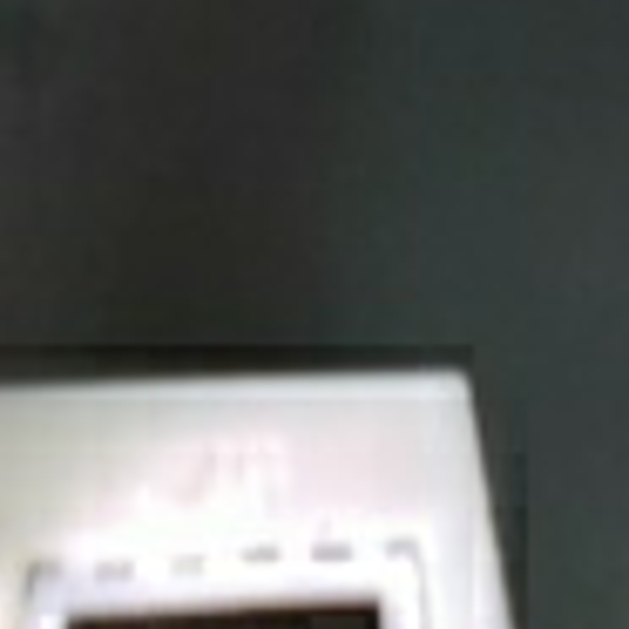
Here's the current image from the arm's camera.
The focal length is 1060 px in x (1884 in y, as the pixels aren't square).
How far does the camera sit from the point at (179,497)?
113 millimeters.
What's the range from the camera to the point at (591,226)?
129 millimeters.
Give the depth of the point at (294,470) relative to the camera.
116 millimeters.
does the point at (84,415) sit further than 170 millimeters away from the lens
No.
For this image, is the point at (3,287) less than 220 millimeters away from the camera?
Yes.
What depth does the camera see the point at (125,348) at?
134 millimeters.
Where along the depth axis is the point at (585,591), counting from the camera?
140 millimeters.
